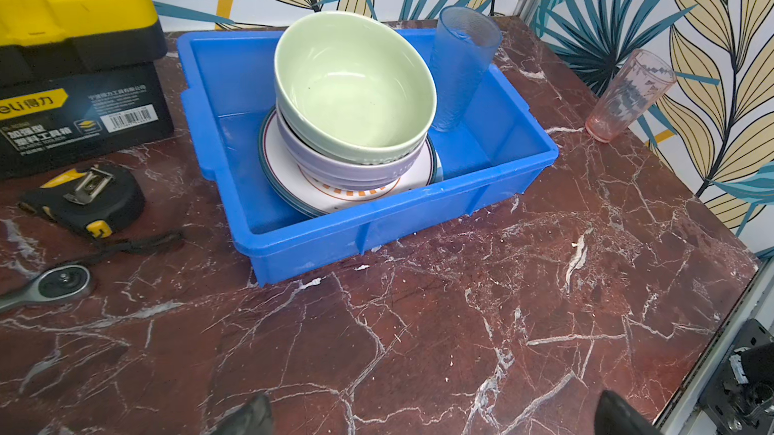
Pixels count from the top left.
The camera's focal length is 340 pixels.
Relative to the pinkish tumbler @ x=645, y=78, which way is the marble in the photo: right or left? Answer: Left.
Which direction on screen, down or up, brings the plastic bin @ x=496, y=152 to the pale green bowl @ x=355, y=84? Answer: Up.
The lavender bowl @ x=358, y=177 is staying where it is; to get the pinkish tumbler @ x=645, y=78 there, must it go farther from the camera or closer to it? Answer: Closer.
Which way in the image, up or down, should the robot move the pinkish tumbler @ x=645, y=78 to put it at the lavender bowl @ x=358, y=177? Answer: Down.
Does the pinkish tumbler @ x=645, y=78 measure narrower than 5.3in? Answer: Yes.
Which way must the lavender bowl @ x=358, y=177 move to reach the plastic bin @ x=496, y=152, left or right? Answer: Right.
Could you work out how the bluish tumbler @ x=470, y=34 must move to reach the pinkish tumbler @ x=645, y=78, in terms of the camera's left/right, up/down and forward/back? Answer: 11.5in right; 0.9in down; 3.5in forward.
For the pale green bowl @ x=355, y=84, the stationary target, which direction must the plastic bin @ x=496, y=152 be moved horizontally in the image? Answer: Left.
